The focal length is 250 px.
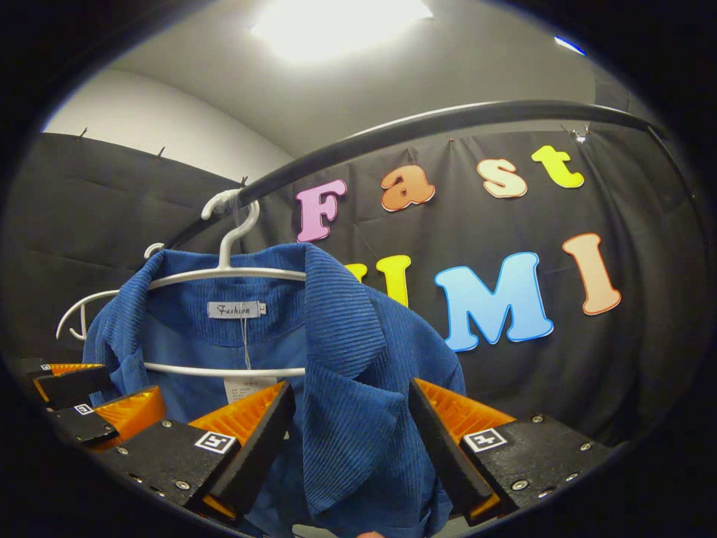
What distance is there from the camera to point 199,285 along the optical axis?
18.1 centimetres

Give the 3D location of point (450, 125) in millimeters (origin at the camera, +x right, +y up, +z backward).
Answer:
(57, 100, -116)

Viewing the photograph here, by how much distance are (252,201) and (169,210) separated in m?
1.051

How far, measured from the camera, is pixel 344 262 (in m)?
0.957

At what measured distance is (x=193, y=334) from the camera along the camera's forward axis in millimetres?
176

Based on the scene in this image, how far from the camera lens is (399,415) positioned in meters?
0.147

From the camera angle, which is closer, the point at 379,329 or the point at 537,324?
the point at 379,329

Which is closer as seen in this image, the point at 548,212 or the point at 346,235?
the point at 548,212

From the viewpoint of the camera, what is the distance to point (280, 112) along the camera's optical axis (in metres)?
1.743

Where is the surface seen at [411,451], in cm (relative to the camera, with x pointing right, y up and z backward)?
(4.7, -17.6, -14.6)

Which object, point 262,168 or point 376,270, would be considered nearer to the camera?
point 376,270

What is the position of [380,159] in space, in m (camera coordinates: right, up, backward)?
(0.106, 0.582, -1.023)

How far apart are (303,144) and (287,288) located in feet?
8.763

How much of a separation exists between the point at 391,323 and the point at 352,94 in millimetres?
2292

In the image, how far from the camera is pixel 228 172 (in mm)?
1840

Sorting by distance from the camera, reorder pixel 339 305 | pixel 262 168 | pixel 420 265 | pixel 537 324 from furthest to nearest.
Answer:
pixel 262 168 → pixel 420 265 → pixel 537 324 → pixel 339 305

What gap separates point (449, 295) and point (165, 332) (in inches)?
29.15

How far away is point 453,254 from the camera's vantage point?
0.767 m

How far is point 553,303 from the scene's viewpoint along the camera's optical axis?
554mm

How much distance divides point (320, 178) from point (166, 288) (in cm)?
110.2

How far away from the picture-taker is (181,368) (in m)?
0.156

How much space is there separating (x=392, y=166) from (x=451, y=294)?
2.238ft

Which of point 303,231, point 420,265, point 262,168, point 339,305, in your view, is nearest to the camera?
point 339,305
